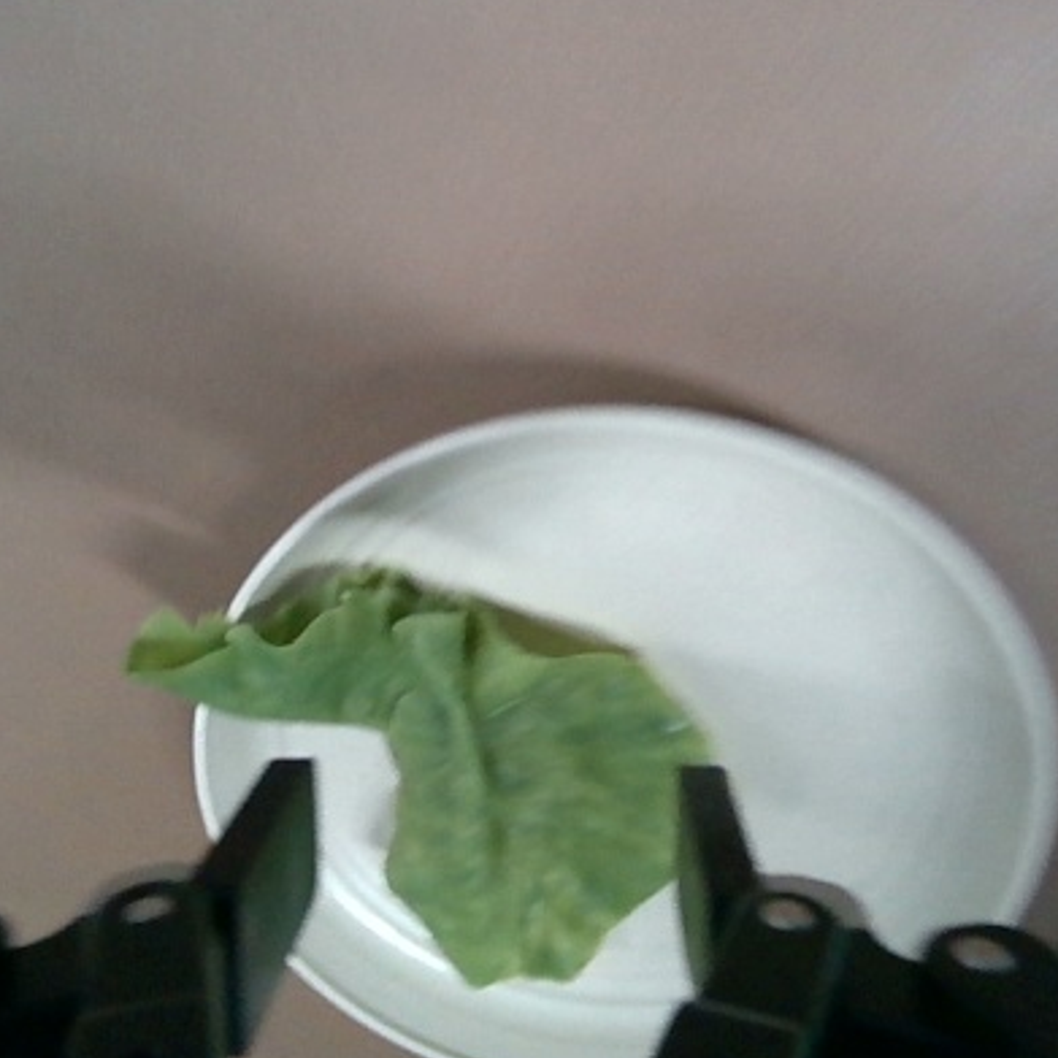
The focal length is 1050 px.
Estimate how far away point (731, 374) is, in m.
0.225
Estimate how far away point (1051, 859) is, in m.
0.266
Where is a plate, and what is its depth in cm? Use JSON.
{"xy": [851, 656], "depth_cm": 24.0}
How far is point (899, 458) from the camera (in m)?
0.228
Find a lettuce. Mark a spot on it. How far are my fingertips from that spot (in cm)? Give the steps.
Where the fingertips would meet: at (494, 846), depth ≈ 16.4 cm
Lettuce: at (499, 764), depth ≈ 24.7 cm
Ahead = object depth − fingertip depth = 24.7 − 16.4 = 8.3 cm
Right of the fingertips ≈ -0.4 cm
Down from the fingertips ≈ 1.2 cm
Distance = √(ahead² + right² + down²) = √(8.3² + (-0.4)² + 1.2²) = 8.4 cm
